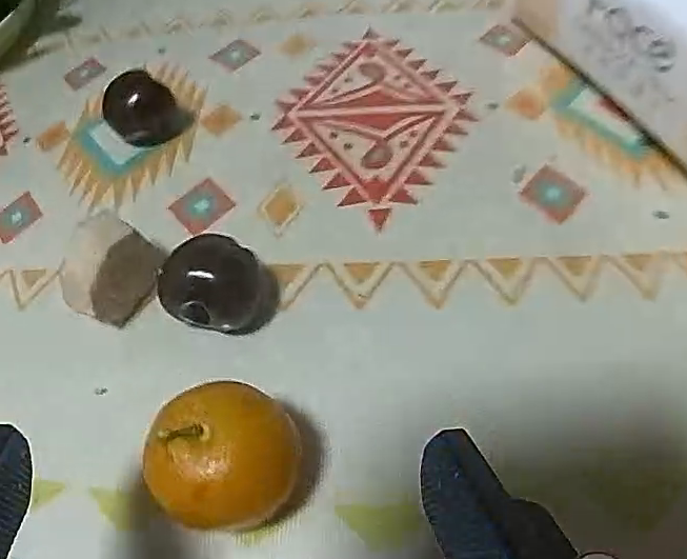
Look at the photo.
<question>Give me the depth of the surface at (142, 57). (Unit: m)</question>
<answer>0.266 meters</answer>
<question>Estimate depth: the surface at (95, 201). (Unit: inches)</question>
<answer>8.3 inches</answer>
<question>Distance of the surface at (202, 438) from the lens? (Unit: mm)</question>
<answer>124 millimeters</answer>
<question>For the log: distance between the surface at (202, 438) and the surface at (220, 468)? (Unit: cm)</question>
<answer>0.7 centimeters</answer>
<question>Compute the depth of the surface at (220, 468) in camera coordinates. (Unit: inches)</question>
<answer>4.8 inches</answer>
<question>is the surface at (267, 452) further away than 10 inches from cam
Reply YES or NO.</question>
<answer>NO</answer>
